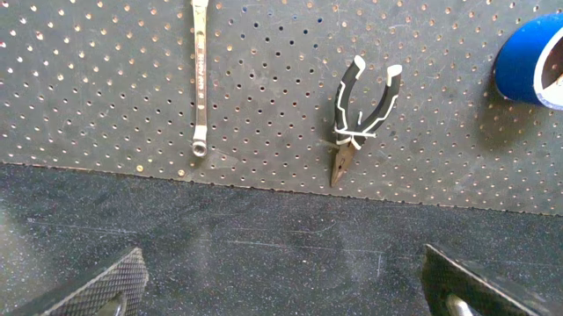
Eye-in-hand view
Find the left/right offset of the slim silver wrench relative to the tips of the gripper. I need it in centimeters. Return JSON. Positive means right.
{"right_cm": -10.3}
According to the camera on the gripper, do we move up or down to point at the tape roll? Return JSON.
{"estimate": "up"}
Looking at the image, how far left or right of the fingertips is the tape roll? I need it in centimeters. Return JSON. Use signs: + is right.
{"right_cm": 23.4}
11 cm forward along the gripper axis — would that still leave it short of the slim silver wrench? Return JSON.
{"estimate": true}
